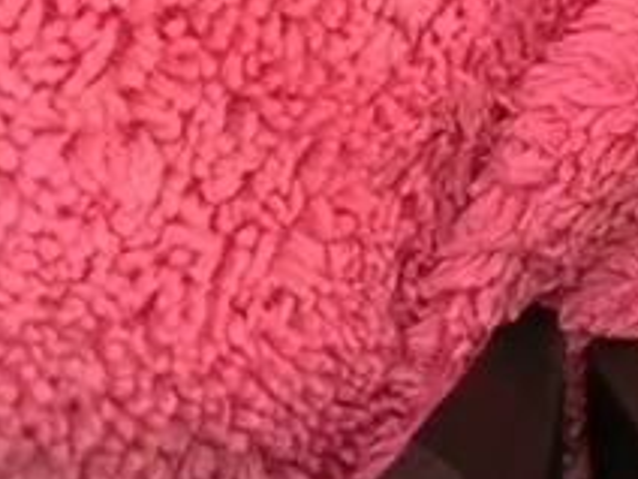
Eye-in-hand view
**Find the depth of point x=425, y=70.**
110 millimeters.

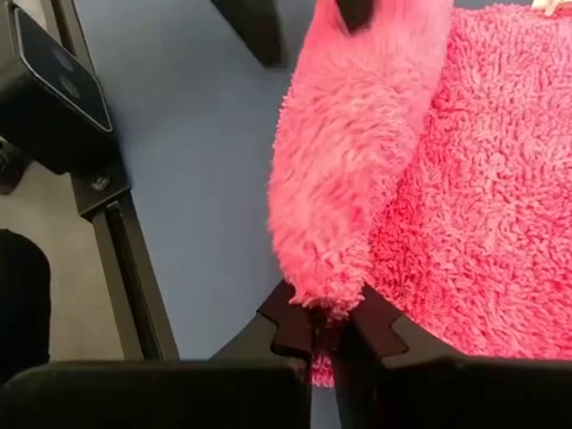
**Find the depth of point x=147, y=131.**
182 millimeters.

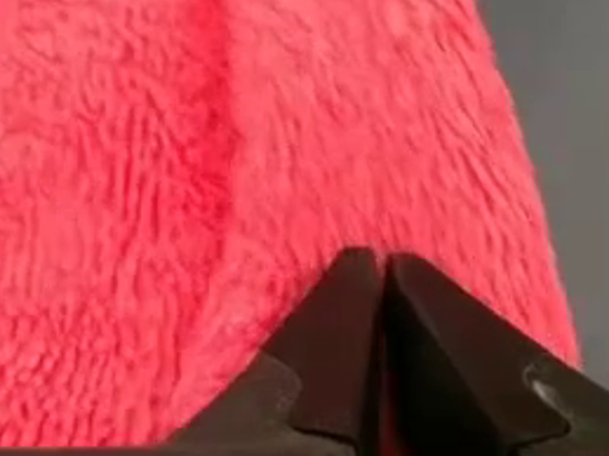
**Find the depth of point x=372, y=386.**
77 millimeters.

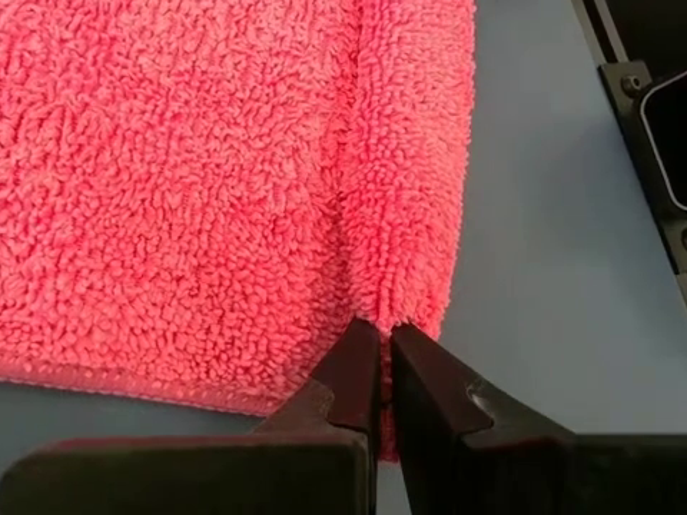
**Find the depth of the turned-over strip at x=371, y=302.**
106 millimeters.

